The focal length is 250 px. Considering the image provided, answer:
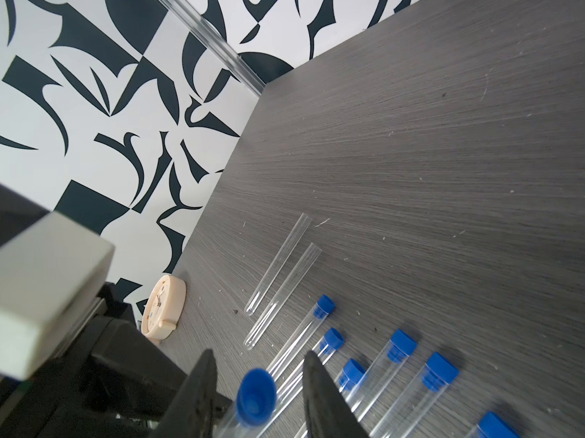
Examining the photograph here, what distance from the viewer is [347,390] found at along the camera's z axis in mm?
210

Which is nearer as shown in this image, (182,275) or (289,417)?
(289,417)

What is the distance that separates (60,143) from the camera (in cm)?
49.3

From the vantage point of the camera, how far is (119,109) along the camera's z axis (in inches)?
21.69

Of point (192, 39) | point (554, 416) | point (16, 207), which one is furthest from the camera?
point (192, 39)

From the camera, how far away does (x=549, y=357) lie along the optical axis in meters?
0.152

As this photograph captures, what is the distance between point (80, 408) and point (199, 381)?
0.236 feet

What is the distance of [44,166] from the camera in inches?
19.00

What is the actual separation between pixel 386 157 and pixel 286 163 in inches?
8.01

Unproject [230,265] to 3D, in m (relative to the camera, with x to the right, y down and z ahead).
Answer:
(-0.117, 0.081, 0.443)

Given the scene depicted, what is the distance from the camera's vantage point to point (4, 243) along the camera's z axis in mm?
55

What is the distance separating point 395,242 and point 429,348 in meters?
0.086

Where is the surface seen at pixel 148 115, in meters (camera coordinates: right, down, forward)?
(-0.367, -0.247, 0.591)

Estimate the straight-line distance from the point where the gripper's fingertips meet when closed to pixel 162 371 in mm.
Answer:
65

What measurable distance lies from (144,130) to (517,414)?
0.737 meters

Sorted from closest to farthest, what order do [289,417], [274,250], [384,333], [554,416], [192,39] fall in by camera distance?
[554,416], [384,333], [289,417], [274,250], [192,39]

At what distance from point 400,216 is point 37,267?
259mm

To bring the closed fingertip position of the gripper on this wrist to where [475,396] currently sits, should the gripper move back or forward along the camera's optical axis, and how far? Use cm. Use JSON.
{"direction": "forward", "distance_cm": 7.0}

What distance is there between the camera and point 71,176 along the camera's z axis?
51.3 centimetres

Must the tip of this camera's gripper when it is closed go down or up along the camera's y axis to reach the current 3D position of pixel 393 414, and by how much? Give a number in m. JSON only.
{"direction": "down", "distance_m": 0.082}

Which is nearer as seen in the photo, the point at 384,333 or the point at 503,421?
the point at 503,421

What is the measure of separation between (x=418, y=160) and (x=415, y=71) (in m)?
0.133

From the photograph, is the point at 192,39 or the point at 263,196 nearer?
the point at 263,196

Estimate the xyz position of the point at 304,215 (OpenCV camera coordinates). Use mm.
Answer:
(14, -4, 341)

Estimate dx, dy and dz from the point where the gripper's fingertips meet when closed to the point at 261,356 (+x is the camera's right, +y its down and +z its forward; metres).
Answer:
(-0.030, 0.106, 0.203)

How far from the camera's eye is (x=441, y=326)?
19.1 cm

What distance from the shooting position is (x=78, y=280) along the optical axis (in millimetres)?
62
